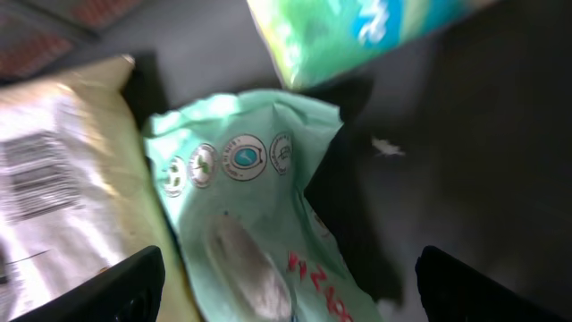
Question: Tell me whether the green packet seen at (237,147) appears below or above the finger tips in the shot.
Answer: above

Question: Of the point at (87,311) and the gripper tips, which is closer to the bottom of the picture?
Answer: the point at (87,311)

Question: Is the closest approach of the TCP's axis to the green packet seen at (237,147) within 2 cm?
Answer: no

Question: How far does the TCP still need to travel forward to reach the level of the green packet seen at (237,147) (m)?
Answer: 0.014 m

